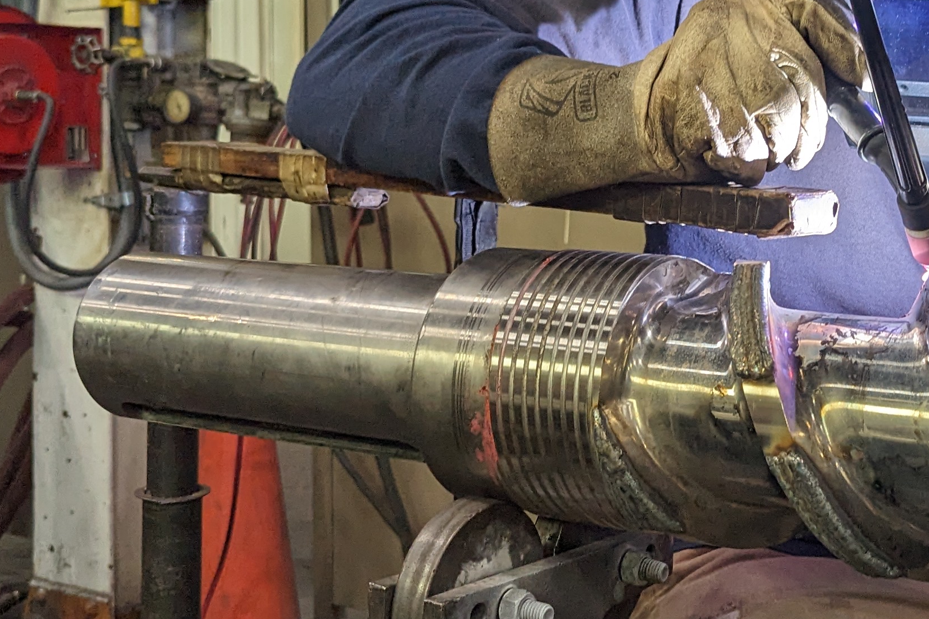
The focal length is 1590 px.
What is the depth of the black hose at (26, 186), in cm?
280.0
